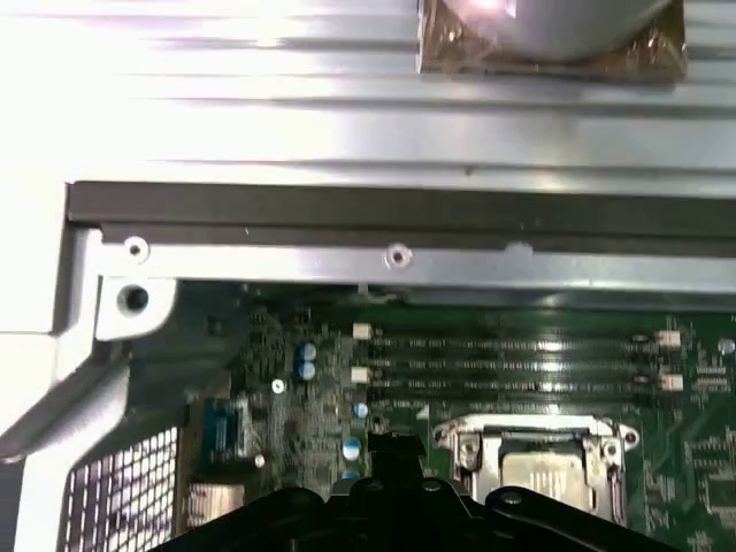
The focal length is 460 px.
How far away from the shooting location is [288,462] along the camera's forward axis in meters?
0.227

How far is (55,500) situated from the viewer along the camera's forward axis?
93 millimetres

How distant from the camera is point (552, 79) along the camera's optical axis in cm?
27.9

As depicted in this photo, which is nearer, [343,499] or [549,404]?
[343,499]

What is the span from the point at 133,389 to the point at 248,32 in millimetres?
247

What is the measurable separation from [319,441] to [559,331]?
0.442 feet

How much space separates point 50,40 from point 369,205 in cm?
29.6

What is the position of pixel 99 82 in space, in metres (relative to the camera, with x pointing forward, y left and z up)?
(0.267, 0.159, 0.118)

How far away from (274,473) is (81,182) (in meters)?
0.180

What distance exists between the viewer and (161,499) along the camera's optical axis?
0.178m

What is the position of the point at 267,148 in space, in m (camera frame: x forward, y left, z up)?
(0.265, 0.059, 0.077)

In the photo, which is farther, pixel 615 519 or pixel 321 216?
pixel 615 519

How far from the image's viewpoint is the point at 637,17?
0.254m

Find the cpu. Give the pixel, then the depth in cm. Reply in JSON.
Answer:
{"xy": [541, 474], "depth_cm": 21.8}

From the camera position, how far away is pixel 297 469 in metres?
0.226

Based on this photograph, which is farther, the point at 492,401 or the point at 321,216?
the point at 492,401

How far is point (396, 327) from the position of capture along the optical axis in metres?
0.234

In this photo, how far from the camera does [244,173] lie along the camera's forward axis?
261 millimetres
